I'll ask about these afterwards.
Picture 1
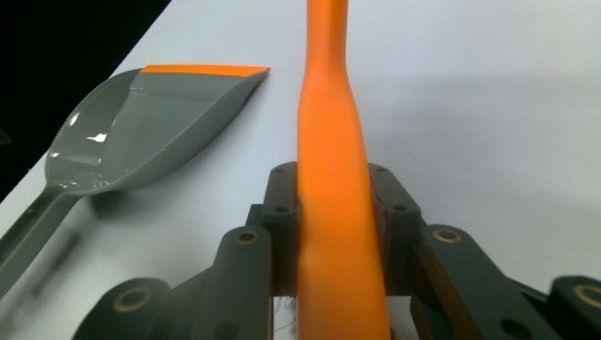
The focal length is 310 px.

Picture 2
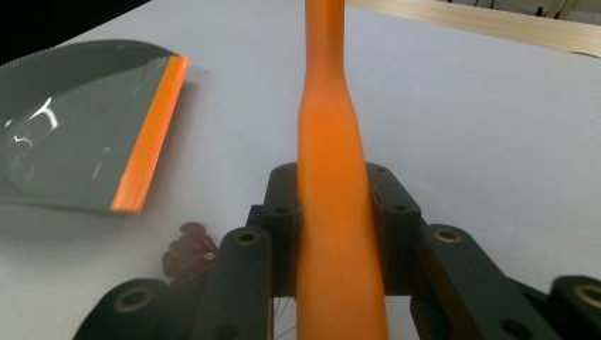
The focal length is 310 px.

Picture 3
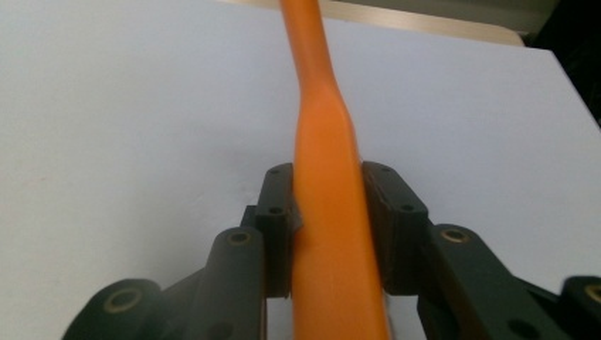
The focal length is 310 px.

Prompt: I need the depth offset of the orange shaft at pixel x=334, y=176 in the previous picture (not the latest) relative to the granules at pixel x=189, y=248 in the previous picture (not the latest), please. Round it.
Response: -4 inches

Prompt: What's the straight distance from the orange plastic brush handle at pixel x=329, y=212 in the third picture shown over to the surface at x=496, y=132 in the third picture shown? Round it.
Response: 7 inches

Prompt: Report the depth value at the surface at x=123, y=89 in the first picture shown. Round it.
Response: 12 inches

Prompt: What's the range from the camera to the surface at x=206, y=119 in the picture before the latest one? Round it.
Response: 11 inches

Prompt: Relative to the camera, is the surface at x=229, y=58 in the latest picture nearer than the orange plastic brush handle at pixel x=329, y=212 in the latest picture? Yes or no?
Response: no

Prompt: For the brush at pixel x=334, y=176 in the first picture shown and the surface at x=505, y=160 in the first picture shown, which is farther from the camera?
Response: the surface at x=505, y=160 in the first picture shown

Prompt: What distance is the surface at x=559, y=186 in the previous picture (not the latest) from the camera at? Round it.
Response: 7 inches

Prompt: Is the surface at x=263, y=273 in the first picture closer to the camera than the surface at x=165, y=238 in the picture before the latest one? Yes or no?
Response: yes

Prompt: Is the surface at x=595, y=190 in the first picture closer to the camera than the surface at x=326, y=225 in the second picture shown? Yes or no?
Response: no

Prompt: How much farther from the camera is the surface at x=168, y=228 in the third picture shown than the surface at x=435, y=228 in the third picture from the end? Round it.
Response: 3 inches

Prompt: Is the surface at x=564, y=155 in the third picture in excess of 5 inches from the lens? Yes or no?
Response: yes

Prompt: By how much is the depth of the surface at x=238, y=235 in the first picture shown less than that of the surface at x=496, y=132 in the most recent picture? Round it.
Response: 6 inches

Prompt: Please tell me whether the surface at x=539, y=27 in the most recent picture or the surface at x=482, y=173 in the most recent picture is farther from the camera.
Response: the surface at x=539, y=27 in the most recent picture

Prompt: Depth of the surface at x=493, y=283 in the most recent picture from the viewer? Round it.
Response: 2 inches

